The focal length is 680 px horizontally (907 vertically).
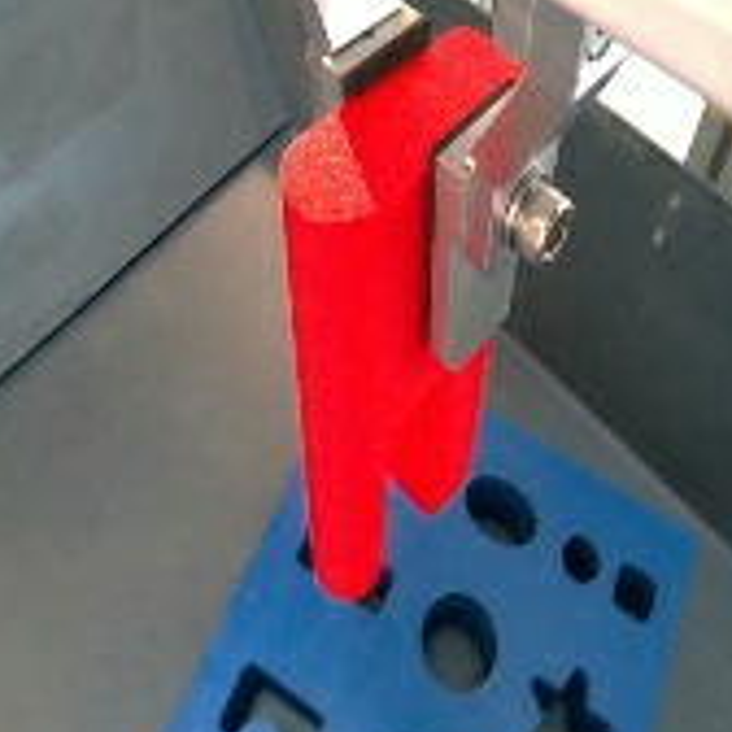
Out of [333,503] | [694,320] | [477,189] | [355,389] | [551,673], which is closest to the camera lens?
[477,189]

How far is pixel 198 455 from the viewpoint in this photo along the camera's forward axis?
0.480m

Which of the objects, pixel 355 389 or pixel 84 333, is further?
pixel 84 333

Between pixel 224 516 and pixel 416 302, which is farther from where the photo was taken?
pixel 224 516

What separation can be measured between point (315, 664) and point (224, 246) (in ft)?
0.929

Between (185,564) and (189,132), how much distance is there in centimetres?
27.0

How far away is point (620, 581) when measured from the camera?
402mm

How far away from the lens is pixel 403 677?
0.365 metres

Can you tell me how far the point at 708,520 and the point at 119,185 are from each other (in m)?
0.471

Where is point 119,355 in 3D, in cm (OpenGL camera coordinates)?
(-18.4, 0.6, -51.5)

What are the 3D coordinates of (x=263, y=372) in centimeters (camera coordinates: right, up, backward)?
(-7.5, -0.4, -50.7)

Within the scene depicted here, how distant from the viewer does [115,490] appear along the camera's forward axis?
47.0cm

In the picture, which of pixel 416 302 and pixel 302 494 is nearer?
pixel 416 302

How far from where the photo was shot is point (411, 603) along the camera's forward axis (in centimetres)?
38.2

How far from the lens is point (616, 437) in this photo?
1.565 ft

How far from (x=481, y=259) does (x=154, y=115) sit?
49.0 centimetres

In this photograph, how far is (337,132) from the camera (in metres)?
0.125

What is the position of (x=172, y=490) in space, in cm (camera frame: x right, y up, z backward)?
(-13.3, -6.4, -46.9)

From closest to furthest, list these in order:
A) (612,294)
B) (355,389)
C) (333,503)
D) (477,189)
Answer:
(477,189), (355,389), (333,503), (612,294)

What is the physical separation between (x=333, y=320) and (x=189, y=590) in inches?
13.84

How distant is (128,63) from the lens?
544 mm

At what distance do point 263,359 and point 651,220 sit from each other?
277mm

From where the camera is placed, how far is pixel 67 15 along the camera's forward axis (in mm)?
523
